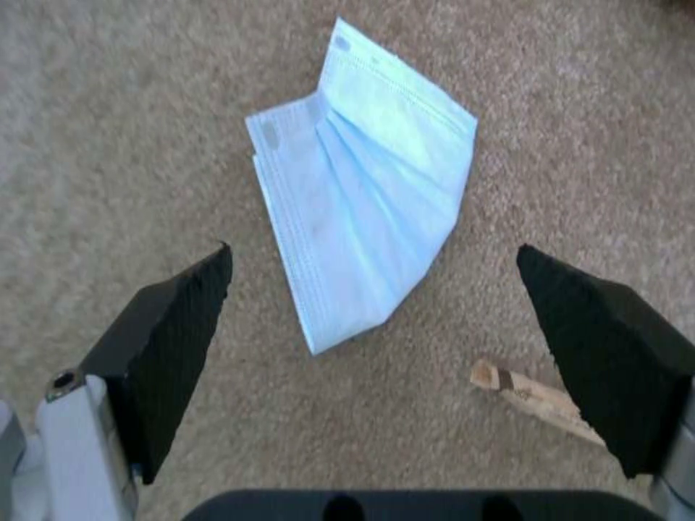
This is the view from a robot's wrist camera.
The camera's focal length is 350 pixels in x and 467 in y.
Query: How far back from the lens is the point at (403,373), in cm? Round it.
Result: 18 cm or so.
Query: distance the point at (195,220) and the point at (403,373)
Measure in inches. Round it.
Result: 5 in
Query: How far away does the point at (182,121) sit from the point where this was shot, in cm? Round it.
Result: 18 cm from the camera.
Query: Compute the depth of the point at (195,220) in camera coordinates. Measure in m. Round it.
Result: It's 0.18 m away.
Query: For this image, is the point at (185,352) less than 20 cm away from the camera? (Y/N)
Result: Y
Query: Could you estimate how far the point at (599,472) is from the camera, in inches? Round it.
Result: I'd estimate 7 in.
